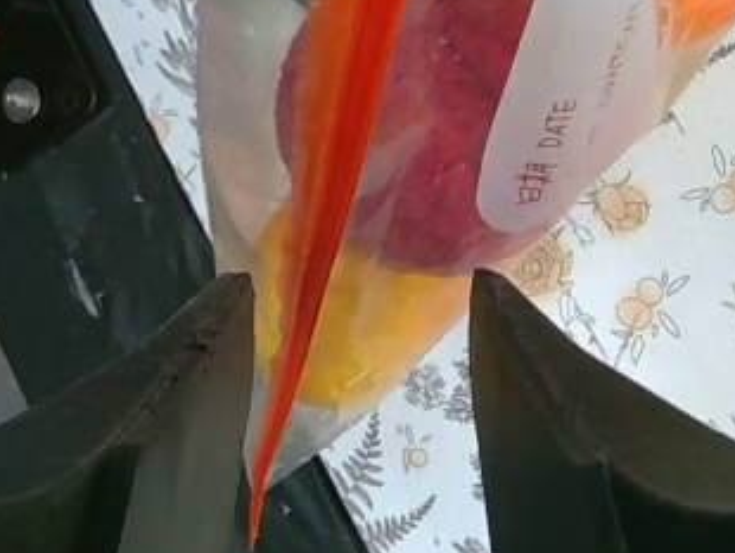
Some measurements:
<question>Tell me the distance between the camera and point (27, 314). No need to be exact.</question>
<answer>About 433 millimetres.</answer>
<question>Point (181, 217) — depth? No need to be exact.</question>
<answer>About 402 millimetres.</answer>
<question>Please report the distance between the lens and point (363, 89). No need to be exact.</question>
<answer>About 124 millimetres.</answer>
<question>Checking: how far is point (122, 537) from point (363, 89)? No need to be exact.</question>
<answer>About 71 millimetres.</answer>
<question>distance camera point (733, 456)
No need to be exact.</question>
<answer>About 80 millimetres.</answer>
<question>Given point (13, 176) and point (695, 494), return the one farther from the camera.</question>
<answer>Point (13, 176).</answer>
